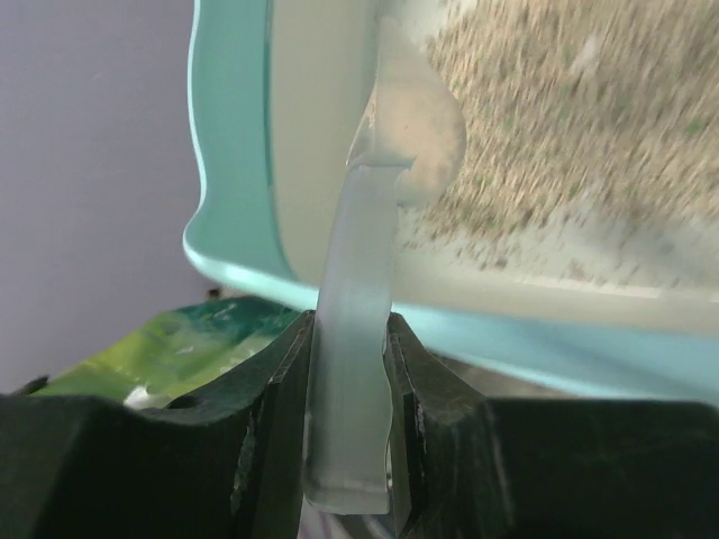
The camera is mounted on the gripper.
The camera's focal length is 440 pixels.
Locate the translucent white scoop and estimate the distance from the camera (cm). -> x=355, y=280, 13.8 cm
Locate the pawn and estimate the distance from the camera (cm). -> Not in the image.
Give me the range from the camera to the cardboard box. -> Not visible.
